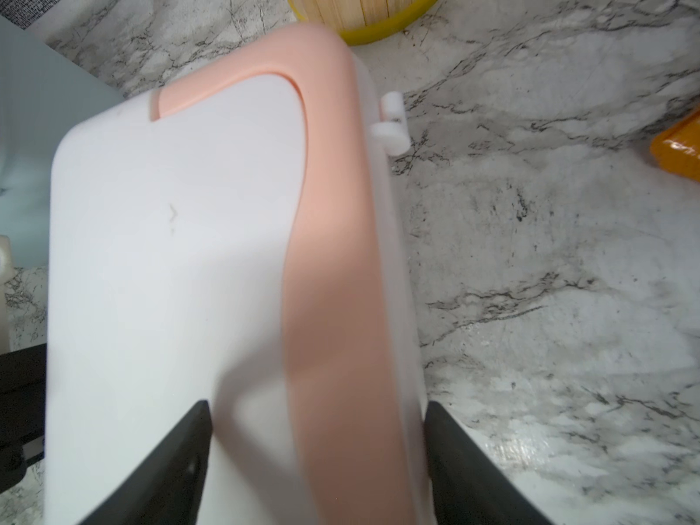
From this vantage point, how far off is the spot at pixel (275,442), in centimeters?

Somewhere near 8.5 centimeters.

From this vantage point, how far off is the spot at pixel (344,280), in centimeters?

Somewhere near 8.3 centimeters.

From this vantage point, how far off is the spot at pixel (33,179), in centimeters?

Somewhere near 21.1 centimeters.

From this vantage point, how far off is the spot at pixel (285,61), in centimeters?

Somewhere near 9.1 centimeters.

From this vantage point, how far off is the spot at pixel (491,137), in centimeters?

Somewhere near 21.7 centimeters.

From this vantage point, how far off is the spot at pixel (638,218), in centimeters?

Somewhere near 19.5 centimeters.

